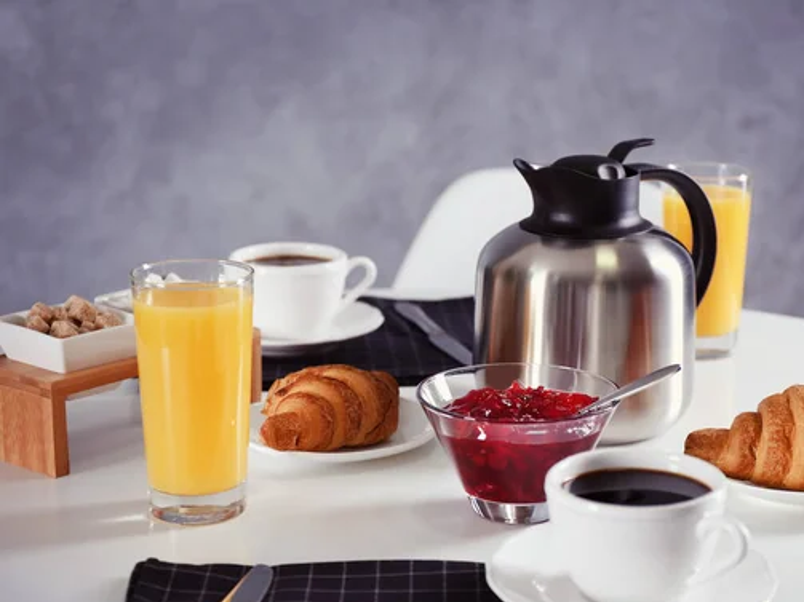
The distance between the lens and the glass of orange juice located at (195, 385) is 1.15 meters.
Between the white coffee cup located at (640, 532) and the black plaid napkin located at (389, 344), the lens is nearest to the white coffee cup.
Going straight from the stainless steel carafe located at (598, 283) to the black plaid napkin located at (389, 344) covers 0.33 meters.
The distance of the white coffee cup located at (640, 532) from the glass of orange juice located at (195, 385) is about 0.30 meters.
